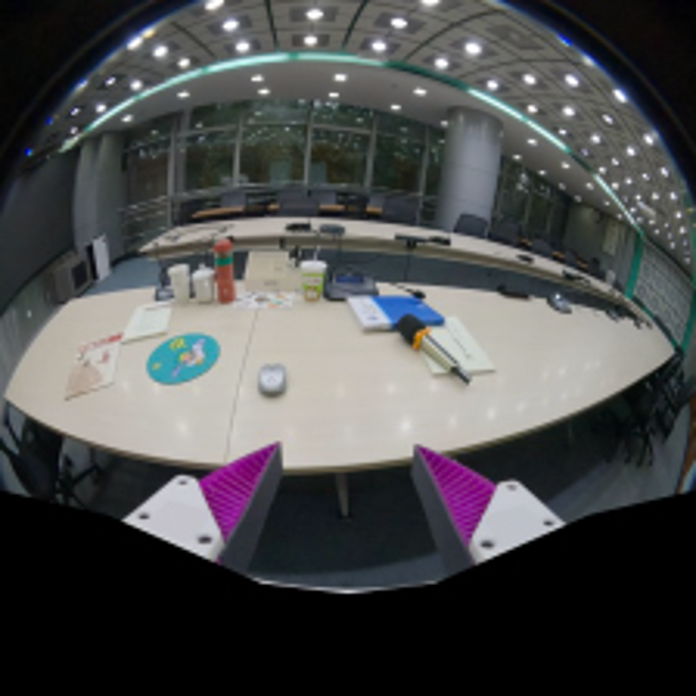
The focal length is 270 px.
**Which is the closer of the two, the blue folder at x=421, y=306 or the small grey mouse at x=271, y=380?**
the small grey mouse

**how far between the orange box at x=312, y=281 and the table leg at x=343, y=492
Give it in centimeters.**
88.1 centimeters

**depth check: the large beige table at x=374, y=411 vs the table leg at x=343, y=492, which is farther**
the table leg

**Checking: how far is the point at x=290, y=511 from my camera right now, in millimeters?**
1047 millimeters

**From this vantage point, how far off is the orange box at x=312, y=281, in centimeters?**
89.5 centimeters

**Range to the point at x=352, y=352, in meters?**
0.727 meters

